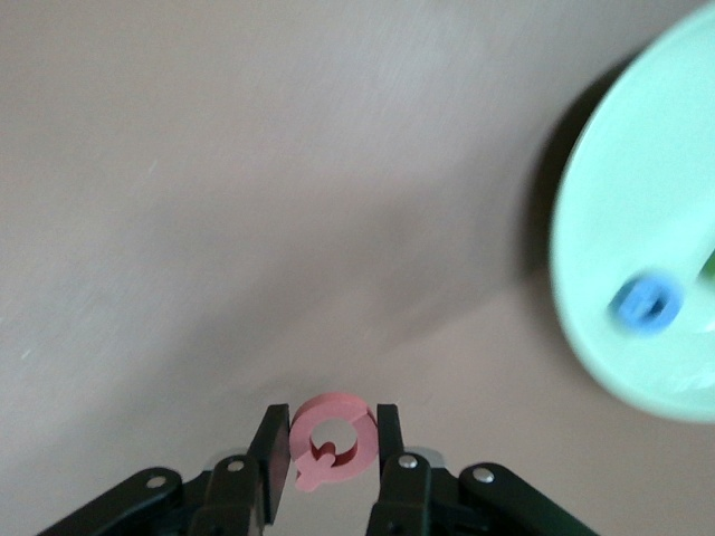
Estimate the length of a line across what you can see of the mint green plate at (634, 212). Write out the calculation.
True size: about 16.2 cm
Edge pixels: (632, 64), (632, 403)
Size in pixels = 403 - 64 = 339 px
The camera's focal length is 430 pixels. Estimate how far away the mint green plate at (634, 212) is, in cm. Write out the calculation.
Distance = focal length * true size / size in pixels = 430 * 16.2 / 339 = 20.5 cm
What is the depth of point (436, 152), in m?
0.207
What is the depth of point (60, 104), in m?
0.192
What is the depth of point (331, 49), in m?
0.193
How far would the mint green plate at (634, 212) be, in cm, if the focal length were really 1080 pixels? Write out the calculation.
Distance = focal length * true size / size in pixels = 1080 * 16.2 / 339 = 51.6 cm
